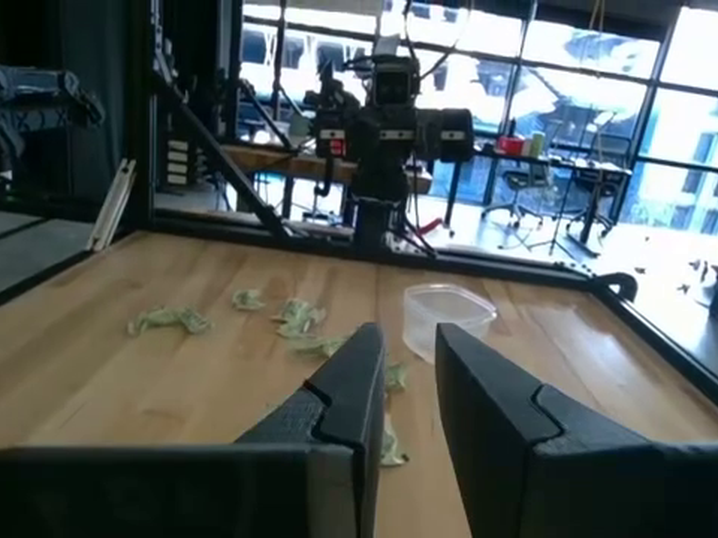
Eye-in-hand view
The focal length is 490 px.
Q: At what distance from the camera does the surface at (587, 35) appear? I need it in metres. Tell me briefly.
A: The estimated depth of the surface at (587, 35) from the camera is 4.155 m.
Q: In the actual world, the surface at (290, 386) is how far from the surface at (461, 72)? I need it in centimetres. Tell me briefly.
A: The straight-line distance between the surface at (290, 386) and the surface at (461, 72) is 444.0 cm.
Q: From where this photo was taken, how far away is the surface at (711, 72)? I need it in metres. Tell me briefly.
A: The camera is separated from the surface at (711, 72) by 4.158 m.
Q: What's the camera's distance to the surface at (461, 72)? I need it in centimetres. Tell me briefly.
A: The estimated depth of the surface at (461, 72) from the camera is 432.8 cm.
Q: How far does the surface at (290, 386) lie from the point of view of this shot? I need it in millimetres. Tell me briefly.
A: The surface at (290, 386) appears at a camera distance of 423 mm.
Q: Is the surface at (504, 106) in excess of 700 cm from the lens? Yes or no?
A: No
